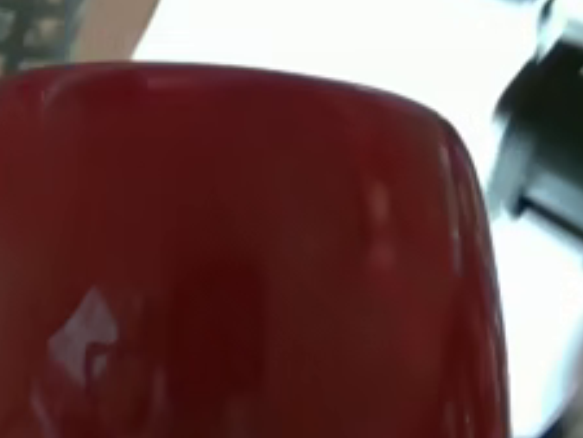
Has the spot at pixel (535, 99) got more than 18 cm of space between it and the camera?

Yes.

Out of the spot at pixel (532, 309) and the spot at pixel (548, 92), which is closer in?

spot at pixel (548, 92)

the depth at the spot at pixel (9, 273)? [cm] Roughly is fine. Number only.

7

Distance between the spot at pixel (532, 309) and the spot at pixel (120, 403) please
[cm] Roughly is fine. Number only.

40

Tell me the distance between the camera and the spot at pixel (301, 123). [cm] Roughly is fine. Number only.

7

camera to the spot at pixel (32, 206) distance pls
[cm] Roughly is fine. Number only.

7

